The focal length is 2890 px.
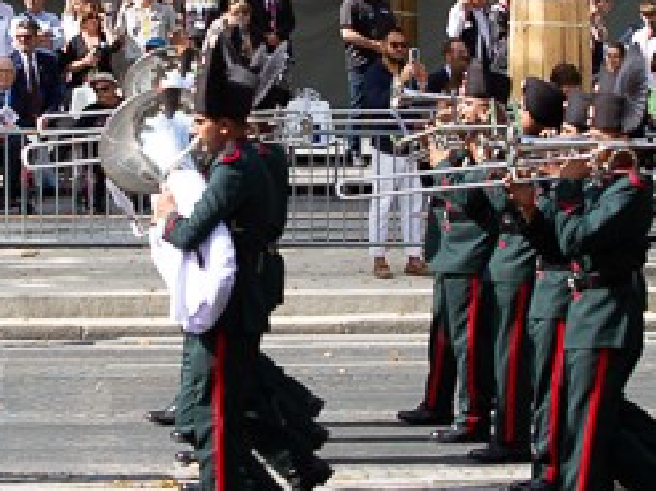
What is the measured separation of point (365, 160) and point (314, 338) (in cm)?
170

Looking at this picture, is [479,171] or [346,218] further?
[346,218]

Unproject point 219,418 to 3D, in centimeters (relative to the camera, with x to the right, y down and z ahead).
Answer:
(-39, 62, 1042)

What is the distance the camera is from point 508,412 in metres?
12.9

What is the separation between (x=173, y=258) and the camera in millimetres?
10422

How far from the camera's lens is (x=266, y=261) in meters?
11.3

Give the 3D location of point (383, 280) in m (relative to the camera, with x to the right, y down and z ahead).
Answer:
(0.37, 0.23, 19.46)

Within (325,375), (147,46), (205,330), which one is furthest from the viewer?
(147,46)

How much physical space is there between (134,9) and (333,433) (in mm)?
10353

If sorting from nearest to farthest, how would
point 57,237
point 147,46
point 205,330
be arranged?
point 205,330 → point 57,237 → point 147,46

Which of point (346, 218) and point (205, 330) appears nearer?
point (205, 330)

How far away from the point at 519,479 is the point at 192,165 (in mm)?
2633

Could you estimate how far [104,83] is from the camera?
20971 mm

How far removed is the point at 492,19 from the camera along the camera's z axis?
23.5 meters

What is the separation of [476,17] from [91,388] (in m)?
8.47

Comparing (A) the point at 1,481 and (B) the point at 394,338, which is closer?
(A) the point at 1,481

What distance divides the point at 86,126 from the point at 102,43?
7.82 ft

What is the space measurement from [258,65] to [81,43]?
842cm

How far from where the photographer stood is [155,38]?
76.6 feet

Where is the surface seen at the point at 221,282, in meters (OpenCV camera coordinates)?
(-0.38, 0.13, 10.24)

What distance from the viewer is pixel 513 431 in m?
12.9

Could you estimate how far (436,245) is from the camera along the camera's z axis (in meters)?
13.9

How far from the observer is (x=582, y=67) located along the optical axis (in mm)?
19828
